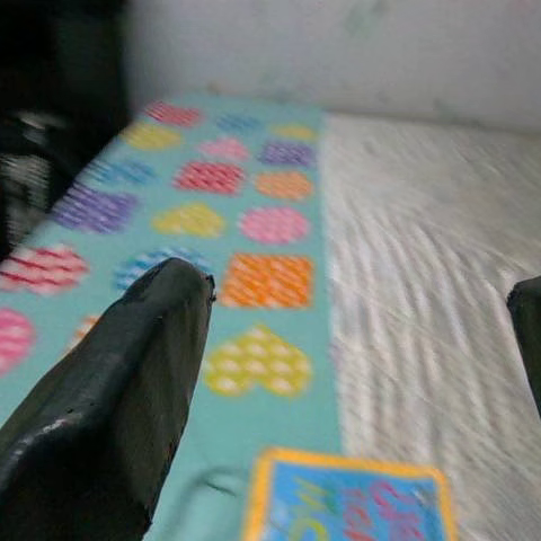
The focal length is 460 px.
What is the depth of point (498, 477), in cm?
45.5
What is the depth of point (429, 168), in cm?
112.4
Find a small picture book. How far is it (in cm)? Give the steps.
Pixel: (308, 496)
Endpoints: (250, 494), (448, 494)
Span in pixels = 448 - 250 = 198 px
Physical span ≈ 18.3 cm
Depth = focal length · physical span / span in pixels = 460 · 18.3 / 198 = 42.5 cm
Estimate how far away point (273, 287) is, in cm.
67.3
